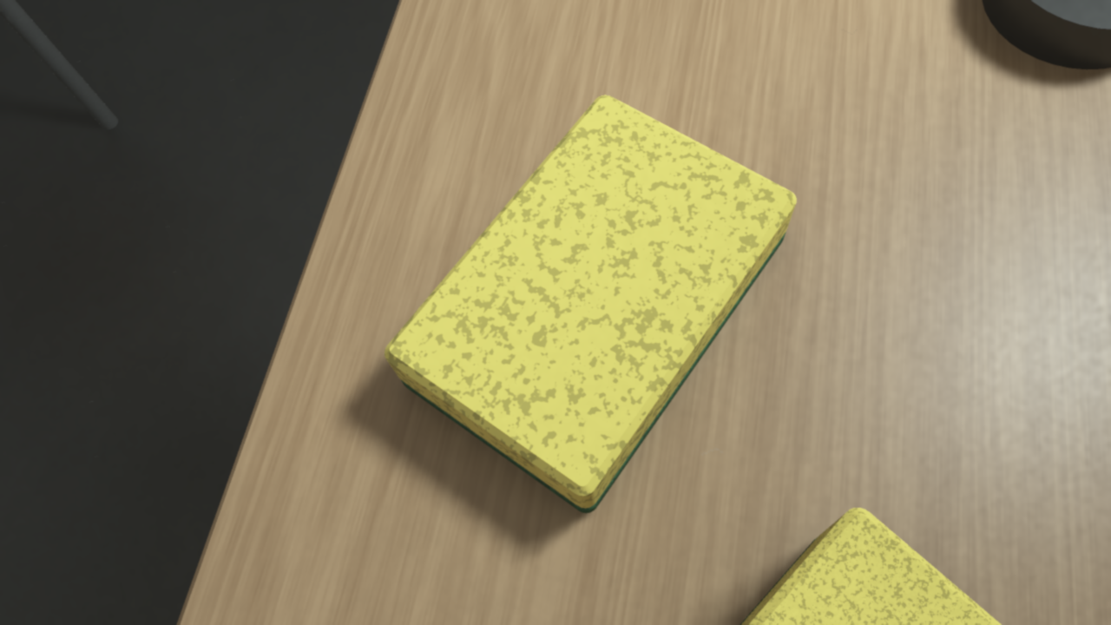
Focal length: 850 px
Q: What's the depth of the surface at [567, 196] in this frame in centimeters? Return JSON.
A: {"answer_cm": 25.4}
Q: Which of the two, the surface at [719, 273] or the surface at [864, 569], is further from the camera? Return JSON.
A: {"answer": "surface at [719, 273]"}
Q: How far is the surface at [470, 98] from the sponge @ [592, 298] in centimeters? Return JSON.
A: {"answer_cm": 10.5}
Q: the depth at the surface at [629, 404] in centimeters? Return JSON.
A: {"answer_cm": 22.6}
